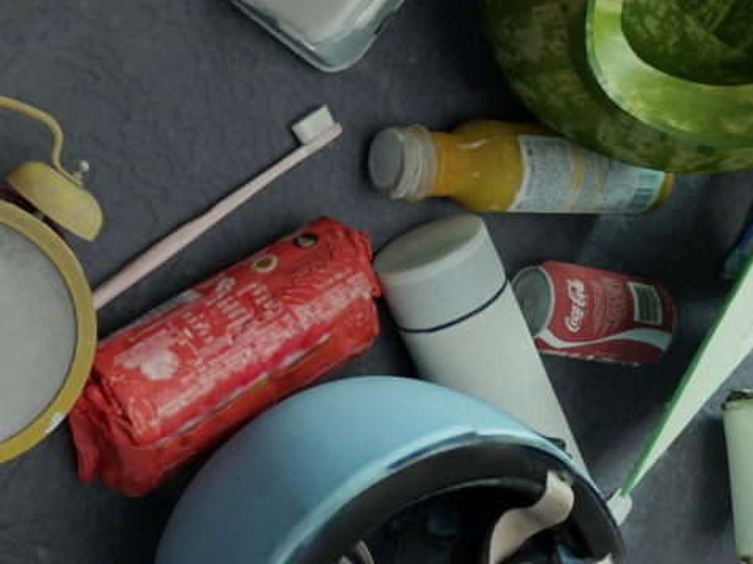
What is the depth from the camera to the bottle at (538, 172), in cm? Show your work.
Edge pixels: (367, 172), (675, 178)
Physical span across the view: about 17.4 cm
Span in the image = sqrt((675 - 367)^2 + (178 - 172)^2) = 308 px
Focal length: about 1450 px
Depth = focal length * physical span / span in the image = 1450 * 17.4 / 308 = 81.9 cm
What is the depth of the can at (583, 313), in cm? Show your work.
Edge pixels: (516, 300), (676, 322)
Physical span across the view: about 9.5 cm
Span in the image = sqrt((676 - 516)^2 + (322 - 300)^2) = 162 px
Depth = focal length * physical span / span in the image = 1450 * 9.5 / 162 = 85.0 cm
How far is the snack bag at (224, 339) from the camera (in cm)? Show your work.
Edge pixels: (76, 450), (372, 255)
Physical span across the view: about 17.2 cm
Span in the image = sqrt((372 - 76)^2 + (450 - 255)^2) = 354 px
Depth = focal length * physical span / span in the image = 1450 * 17.2 / 354 = 70.5 cm
